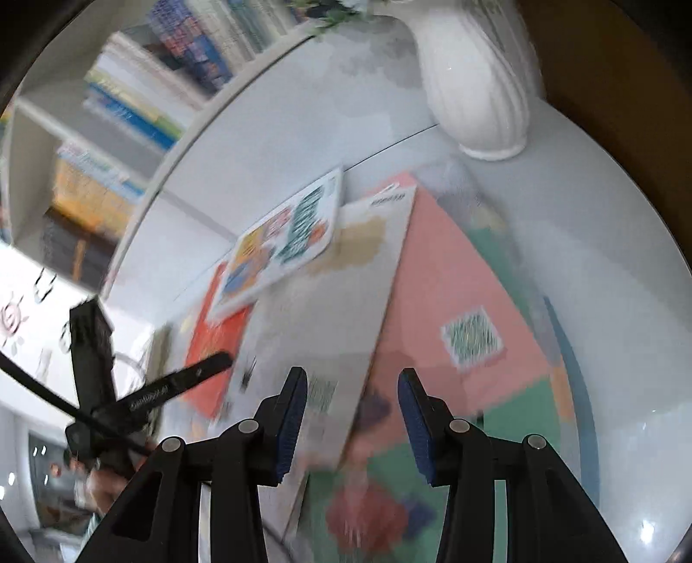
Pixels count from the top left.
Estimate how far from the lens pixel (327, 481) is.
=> 16.5 centimetres
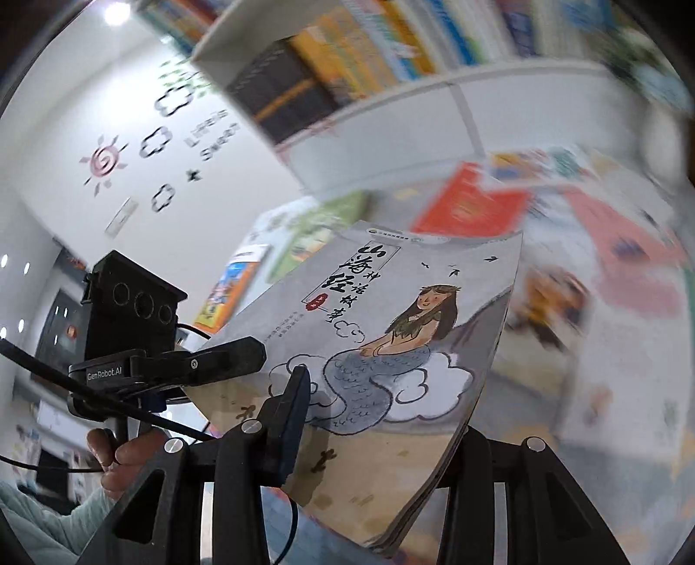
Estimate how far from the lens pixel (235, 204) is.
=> 160.0 centimetres
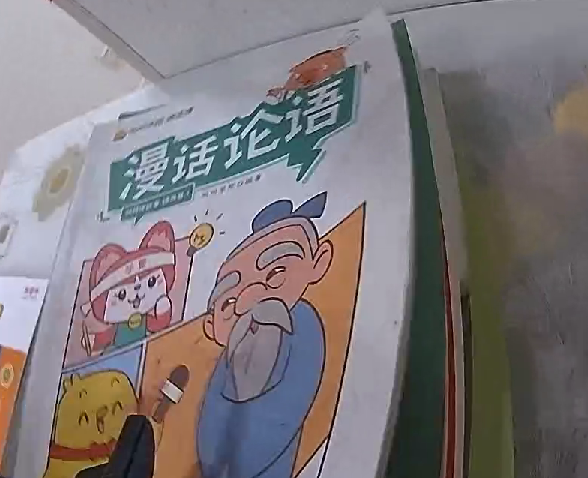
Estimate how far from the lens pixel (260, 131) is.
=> 18.1 centimetres
